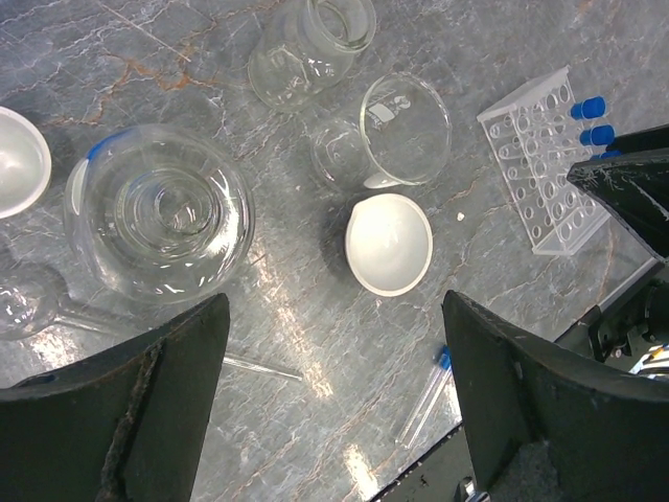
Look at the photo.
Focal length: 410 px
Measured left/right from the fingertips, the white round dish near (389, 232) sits 3.4 centimeters to the right.
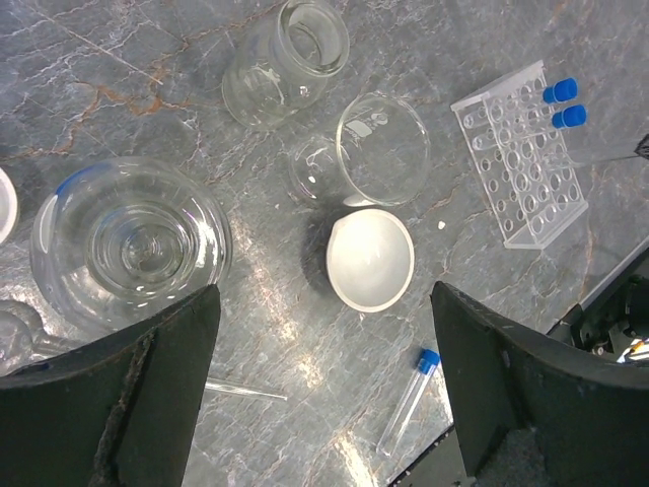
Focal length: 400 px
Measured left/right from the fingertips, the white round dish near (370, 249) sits 2.9 centimeters to the right.
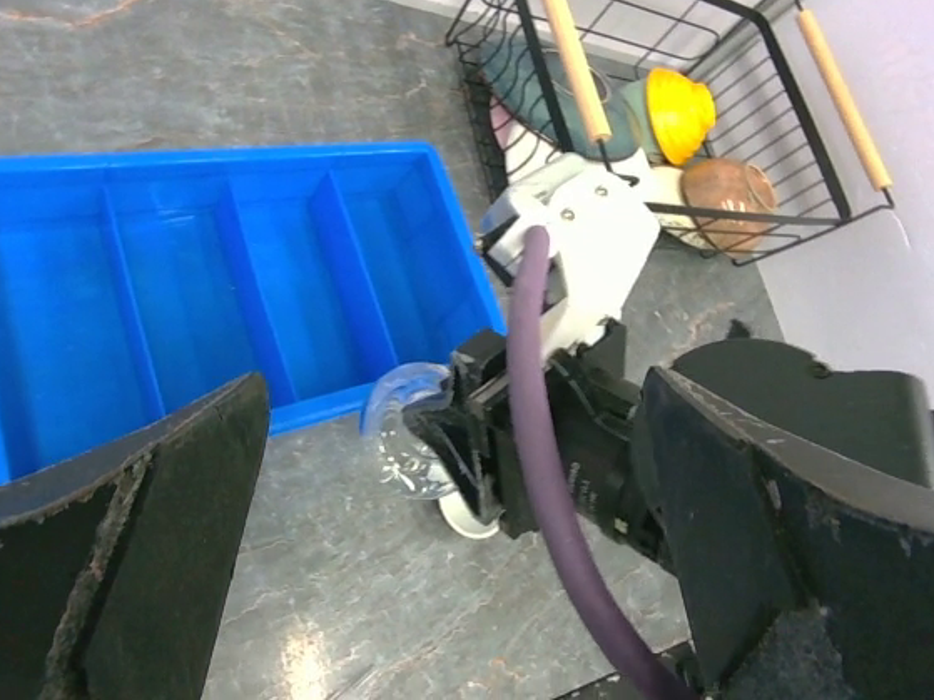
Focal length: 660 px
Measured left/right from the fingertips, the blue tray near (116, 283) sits 24.1 centimeters to the left.
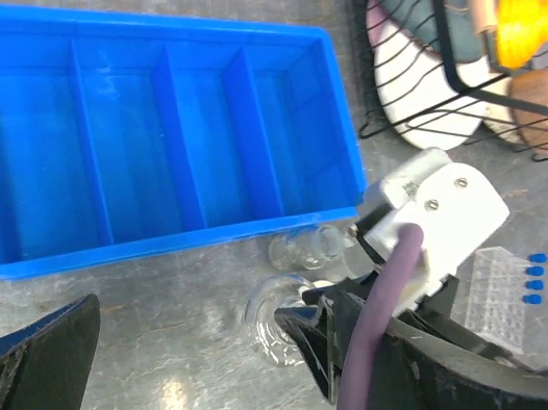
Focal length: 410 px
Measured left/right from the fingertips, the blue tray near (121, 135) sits 9.5 centimeters to the left.
